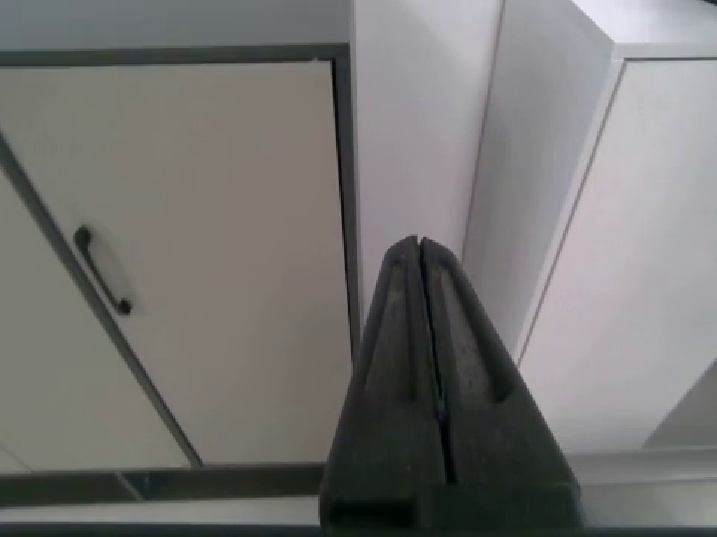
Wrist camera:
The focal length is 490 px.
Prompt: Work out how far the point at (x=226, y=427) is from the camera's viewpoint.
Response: Roughly 731 mm.

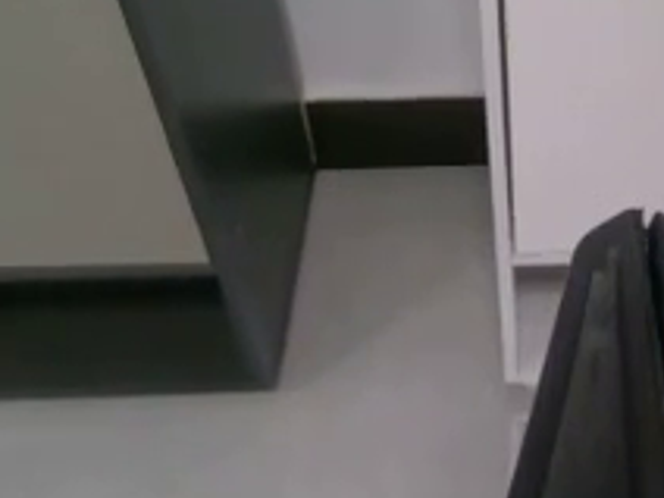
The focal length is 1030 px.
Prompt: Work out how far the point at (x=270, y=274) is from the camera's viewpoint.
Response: Roughly 879 mm.

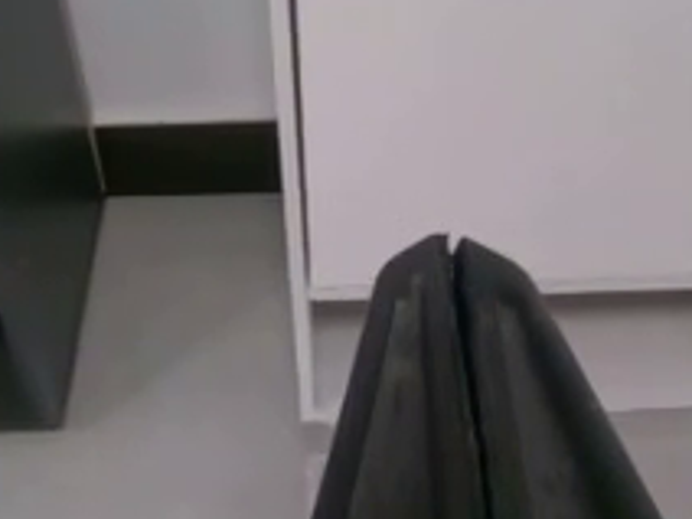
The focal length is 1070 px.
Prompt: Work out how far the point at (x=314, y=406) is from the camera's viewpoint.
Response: Roughly 824 mm.

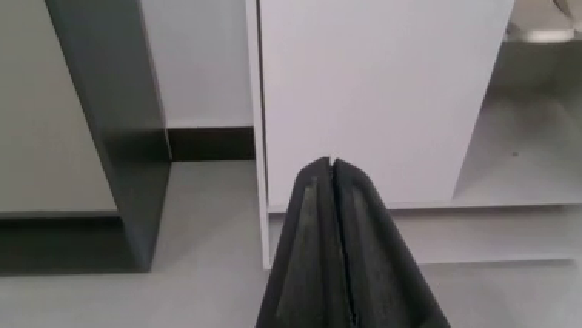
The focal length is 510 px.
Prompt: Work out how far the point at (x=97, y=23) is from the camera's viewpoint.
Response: Roughly 639 mm.

